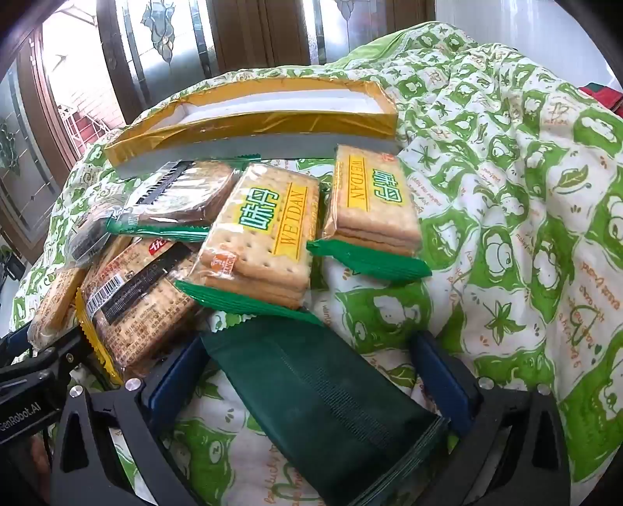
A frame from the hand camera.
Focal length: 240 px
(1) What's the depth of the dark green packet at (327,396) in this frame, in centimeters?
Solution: 7.0 centimeters.
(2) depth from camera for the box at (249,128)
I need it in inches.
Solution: 6.1 inches.
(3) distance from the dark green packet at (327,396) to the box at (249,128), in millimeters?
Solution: 175 millimeters.
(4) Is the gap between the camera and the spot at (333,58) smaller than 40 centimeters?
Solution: No.
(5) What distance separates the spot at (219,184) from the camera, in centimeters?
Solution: 13.0 centimeters.
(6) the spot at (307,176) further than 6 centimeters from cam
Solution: Yes.
